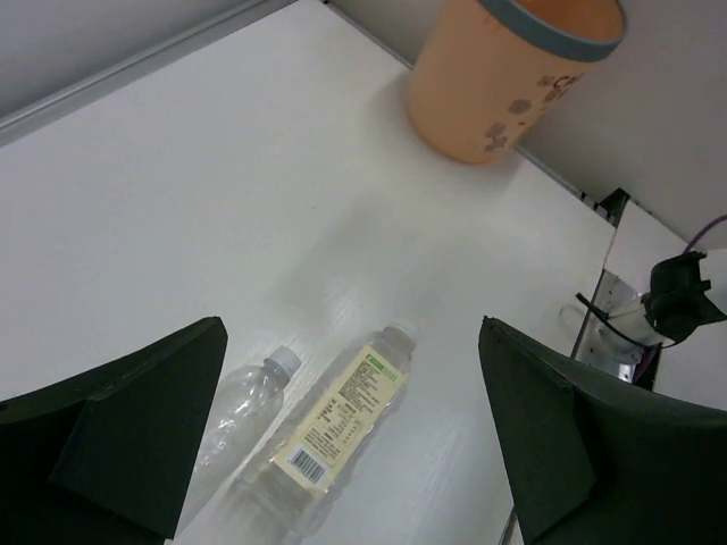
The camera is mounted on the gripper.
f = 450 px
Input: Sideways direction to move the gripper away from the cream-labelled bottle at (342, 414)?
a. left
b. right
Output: b
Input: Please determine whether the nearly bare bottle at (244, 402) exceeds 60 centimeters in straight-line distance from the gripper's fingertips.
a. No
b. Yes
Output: a
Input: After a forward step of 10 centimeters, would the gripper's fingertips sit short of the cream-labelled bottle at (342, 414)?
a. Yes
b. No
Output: b
